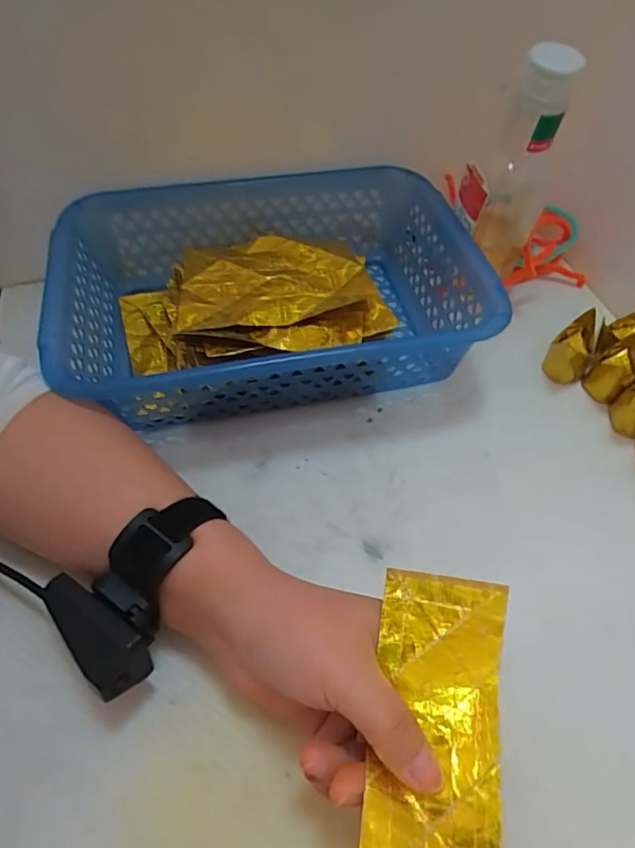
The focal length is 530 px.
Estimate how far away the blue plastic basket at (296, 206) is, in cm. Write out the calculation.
Endpoints: (36, 339), (508, 294)
Physical span ≈ 40.4 cm
Apparent span = √((508 − 36)² + (339 − 294)²) = 474 px
Distance = focal length × physical span / apparent span = 530 × 40.4 / 474 = 45.2 cm
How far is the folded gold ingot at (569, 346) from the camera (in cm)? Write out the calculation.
Endpoints: (594, 308), (554, 384)
Physical span ≈ 7.3 cm
Apparent span = √((594 − 554)² + (384 − 308)²) = 86 px
Distance = focal length × physical span / apparent span = 530 × 7.3 / 86 = 45.0 cm
